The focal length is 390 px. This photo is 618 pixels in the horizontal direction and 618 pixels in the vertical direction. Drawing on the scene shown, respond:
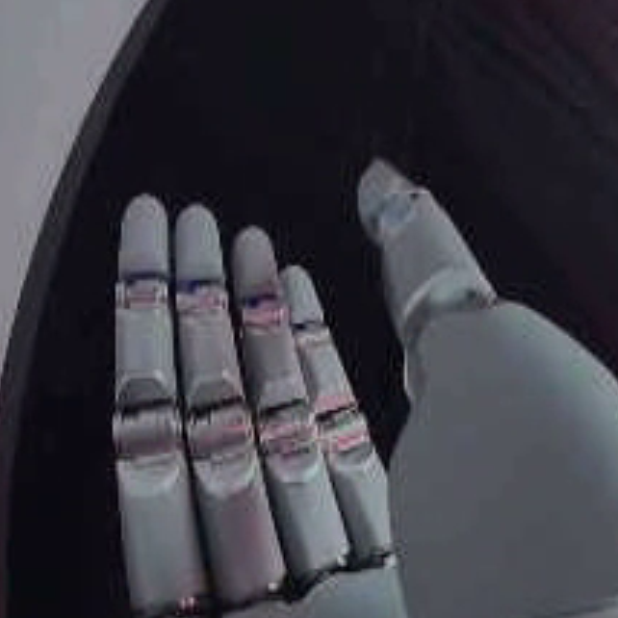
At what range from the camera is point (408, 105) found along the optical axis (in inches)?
27.16

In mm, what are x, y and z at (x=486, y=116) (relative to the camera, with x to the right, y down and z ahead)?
(363, -341, 746)

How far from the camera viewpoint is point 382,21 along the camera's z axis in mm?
719

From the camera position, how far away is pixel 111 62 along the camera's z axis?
0.688ft

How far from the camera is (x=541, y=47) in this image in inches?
33.92

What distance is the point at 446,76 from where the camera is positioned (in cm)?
73.5

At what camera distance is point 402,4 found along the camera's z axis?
746 mm

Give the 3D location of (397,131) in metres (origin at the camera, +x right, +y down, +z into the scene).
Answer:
(0.148, -0.259, 0.670)

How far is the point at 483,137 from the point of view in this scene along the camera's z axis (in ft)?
2.404

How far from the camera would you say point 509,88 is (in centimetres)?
78.6

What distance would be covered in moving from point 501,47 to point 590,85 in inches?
14.51

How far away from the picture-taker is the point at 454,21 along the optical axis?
783 millimetres

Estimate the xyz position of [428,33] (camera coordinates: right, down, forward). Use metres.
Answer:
(0.232, -0.486, 0.749)

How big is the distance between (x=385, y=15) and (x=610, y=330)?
2.481 feet
